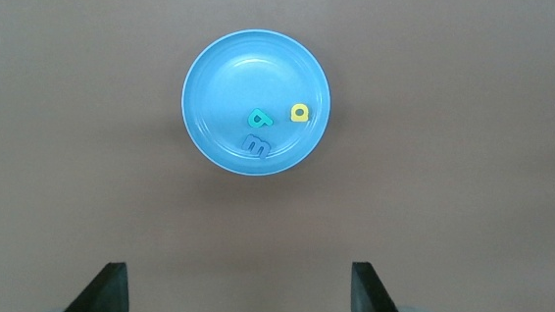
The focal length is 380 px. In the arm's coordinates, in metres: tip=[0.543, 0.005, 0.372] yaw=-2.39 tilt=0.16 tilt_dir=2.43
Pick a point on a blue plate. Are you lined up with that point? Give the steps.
Blue plate: pixel (256, 103)
Spot straight below the gripper: (252, 104)
Gap right in the picture ≈ 0.006 m
Gap up in the picture ≈ 0.002 m
Picture right, in the arm's axes = (cos(yaw), sin(yaw)) = (cos(-2.39), sin(-2.39)) = (-0.731, -0.683)
Picture up, in the arm's axes = (-sin(yaw), cos(yaw)) = (0.683, -0.731)
Move = gap right × picture right + gap up × picture up = 0.006 × (-0.731, -0.683) + 0.002 × (0.683, -0.731) = (-0.003, -0.006) m
Target = tip + move = (0.543, 0.005) + (-0.003, -0.006) = (0.540, -0.001) m
Distance to move = √((-0.003)² + (-0.006)²) = 0.007 m
Lined up (within 0.02 m)? 0.007 < 0.02, so yes
